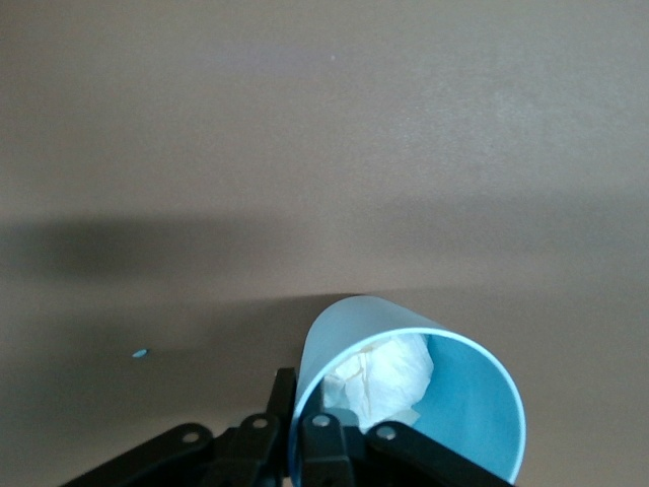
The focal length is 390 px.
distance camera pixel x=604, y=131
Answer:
7.6 inches.
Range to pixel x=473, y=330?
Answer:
8.1 inches.
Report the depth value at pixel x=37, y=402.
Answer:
7.8 inches.
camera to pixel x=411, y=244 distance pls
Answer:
7.8 inches.
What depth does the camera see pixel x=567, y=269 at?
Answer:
8.0 inches.
